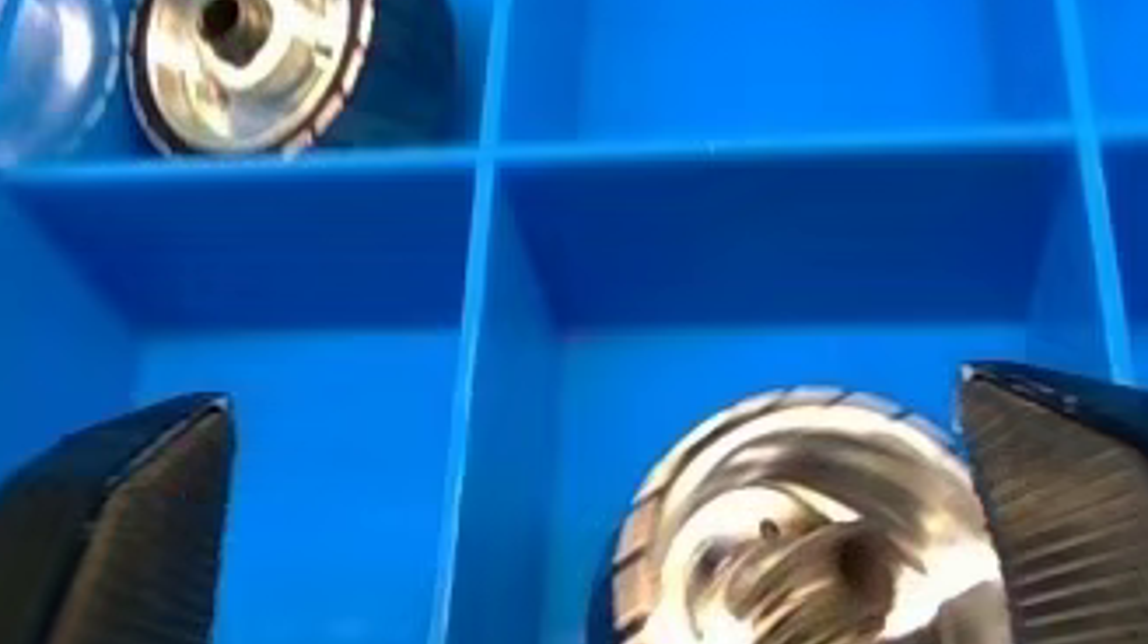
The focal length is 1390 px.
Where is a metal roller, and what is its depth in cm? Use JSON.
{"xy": [292, 33], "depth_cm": 15.8}
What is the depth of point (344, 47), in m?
0.153
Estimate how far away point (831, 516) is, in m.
0.127
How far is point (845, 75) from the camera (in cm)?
17.0
